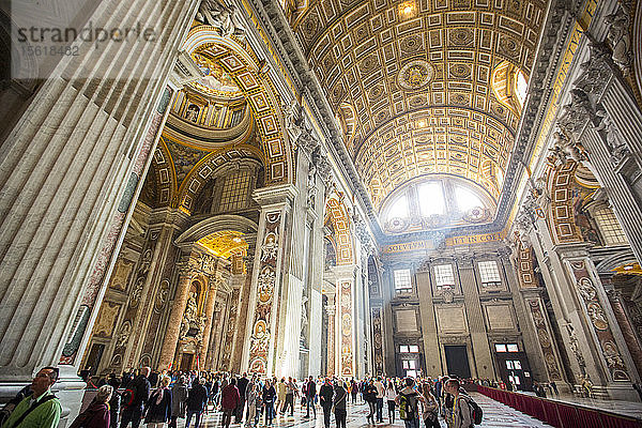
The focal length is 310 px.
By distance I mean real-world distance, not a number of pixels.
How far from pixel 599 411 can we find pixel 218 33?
924 centimetres

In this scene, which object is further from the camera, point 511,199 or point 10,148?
point 511,199

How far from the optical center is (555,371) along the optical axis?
52.8 feet

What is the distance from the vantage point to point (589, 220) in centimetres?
1480

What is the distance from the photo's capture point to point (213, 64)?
9305mm

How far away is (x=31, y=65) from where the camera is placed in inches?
125

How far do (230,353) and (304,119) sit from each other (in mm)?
10393

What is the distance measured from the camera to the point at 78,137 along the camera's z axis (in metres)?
3.17

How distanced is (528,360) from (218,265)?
1805 cm

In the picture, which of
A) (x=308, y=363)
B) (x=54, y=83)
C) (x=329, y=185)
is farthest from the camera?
(x=329, y=185)

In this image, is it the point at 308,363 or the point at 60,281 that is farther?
the point at 308,363

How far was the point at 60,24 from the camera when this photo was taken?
3.40m

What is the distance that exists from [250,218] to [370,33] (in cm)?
912

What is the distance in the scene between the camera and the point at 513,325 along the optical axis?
19062 millimetres

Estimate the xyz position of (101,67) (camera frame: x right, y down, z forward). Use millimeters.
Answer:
(-2410, -1601, 3432)

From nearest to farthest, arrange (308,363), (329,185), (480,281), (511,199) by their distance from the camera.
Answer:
(308,363) < (329,185) < (511,199) < (480,281)

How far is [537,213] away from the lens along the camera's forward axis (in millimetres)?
13586

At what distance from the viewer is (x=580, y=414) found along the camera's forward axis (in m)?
4.82

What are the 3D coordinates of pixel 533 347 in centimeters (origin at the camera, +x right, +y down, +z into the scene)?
(1217, 763, 1794)

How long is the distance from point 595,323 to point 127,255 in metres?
16.1

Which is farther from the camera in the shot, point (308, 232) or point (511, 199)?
point (511, 199)

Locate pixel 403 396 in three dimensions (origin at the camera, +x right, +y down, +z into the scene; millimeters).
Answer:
(1210, 2663, 4570)

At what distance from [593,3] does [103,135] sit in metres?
10.7
